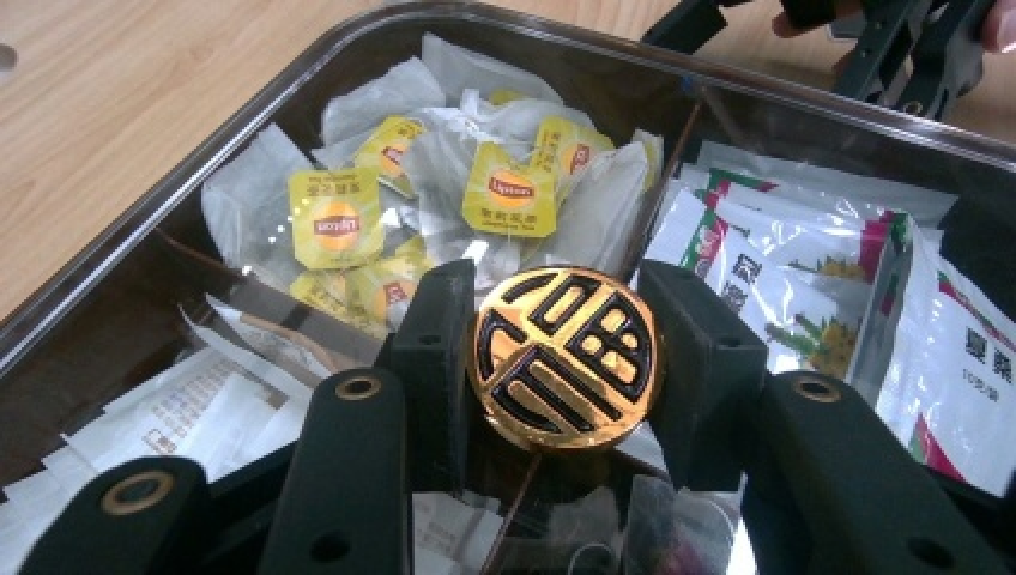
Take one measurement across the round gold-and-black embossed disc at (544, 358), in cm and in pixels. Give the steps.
Physical size ≈ 2.9 cm
Endpoints: (473, 358), (657, 358)
Apparent size = 657 − 473 = 184 px
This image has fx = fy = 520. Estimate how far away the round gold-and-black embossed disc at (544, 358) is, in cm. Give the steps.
Depth = focal length × physical size / apparent size = 520 × 2.9 / 184 = 8.2 cm
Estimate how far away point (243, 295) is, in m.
0.138
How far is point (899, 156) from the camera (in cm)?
15.8
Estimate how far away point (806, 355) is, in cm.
13.2
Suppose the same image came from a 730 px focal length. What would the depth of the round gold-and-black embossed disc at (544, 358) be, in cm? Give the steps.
Depth = focal length × physical size / apparent size = 730 × 2.9 / 184 = 11.5 cm
